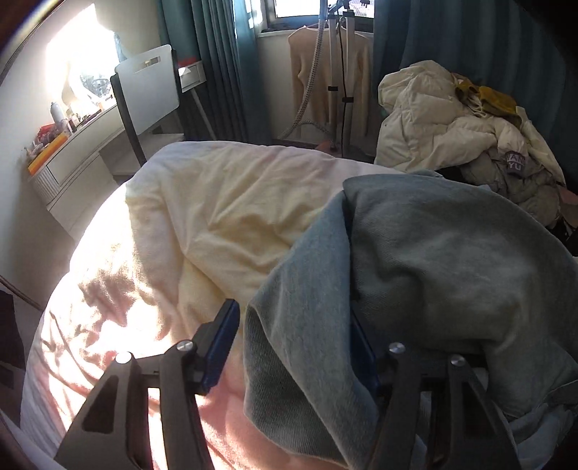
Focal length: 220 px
* **the white chair located at 148,90 camera distance:** 0.582 m.
* **the jeans located at 434,253 range from camera:** 0.128 m.
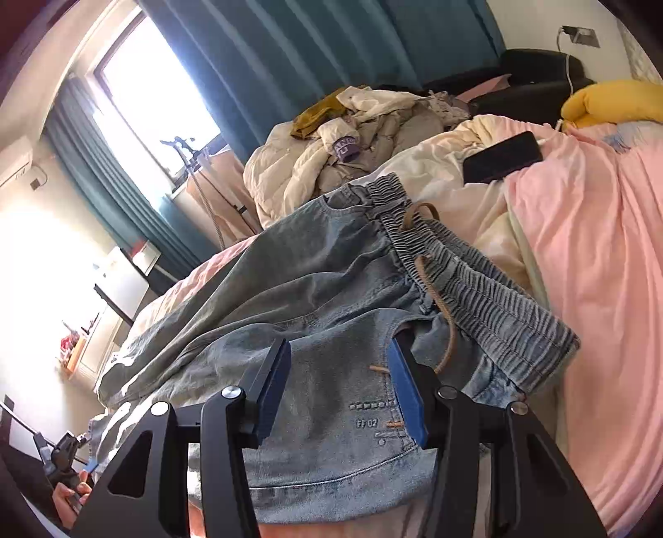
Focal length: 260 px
* **the black phone located at 502,157 camera distance:** 0.306 m.
* **pixel 400,474 range from camera:** 0.155 m.
